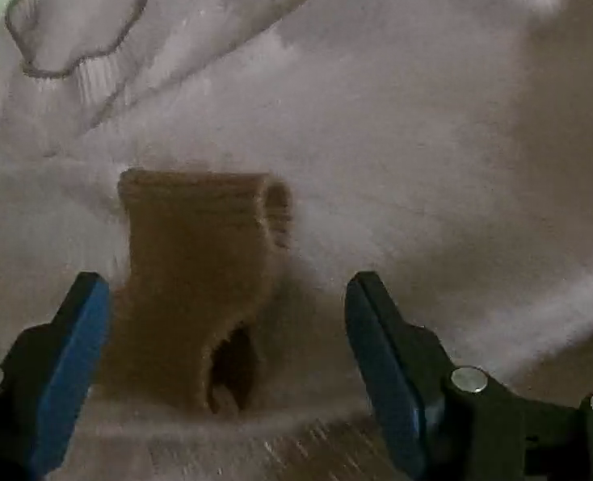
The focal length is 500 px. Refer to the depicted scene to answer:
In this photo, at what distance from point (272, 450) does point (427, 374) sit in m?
0.069

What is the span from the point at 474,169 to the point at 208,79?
113 millimetres

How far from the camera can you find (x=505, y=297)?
117mm

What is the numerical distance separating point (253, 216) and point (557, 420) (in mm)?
94

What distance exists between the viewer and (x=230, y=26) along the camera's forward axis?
0.194 meters

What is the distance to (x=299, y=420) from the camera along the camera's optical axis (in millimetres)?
134

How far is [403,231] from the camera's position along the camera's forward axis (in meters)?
0.142

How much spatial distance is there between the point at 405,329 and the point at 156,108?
5.83 inches

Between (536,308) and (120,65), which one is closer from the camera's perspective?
(536,308)

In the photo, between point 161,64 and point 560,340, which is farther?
point 161,64

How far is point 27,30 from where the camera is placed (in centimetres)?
25.6

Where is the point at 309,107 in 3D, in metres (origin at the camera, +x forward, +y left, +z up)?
(0.168, -0.005, 0.046)

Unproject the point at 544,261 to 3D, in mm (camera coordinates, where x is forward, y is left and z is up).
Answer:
(113, -62, -7)

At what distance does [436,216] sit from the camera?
139 mm

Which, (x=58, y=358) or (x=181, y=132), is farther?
(x=181, y=132)

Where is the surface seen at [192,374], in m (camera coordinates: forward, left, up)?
(0.142, 0.029, -0.040)

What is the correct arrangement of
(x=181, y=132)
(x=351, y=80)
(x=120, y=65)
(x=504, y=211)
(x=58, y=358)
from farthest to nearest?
(x=120, y=65) → (x=181, y=132) → (x=351, y=80) → (x=504, y=211) → (x=58, y=358)

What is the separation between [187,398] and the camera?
0.144m

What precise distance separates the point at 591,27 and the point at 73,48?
0.249 meters

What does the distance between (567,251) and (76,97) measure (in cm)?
22.8

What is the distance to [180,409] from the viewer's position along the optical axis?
145 mm

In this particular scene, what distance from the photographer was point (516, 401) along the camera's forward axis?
0.079 metres

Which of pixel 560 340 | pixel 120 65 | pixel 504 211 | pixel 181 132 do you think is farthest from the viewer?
pixel 120 65
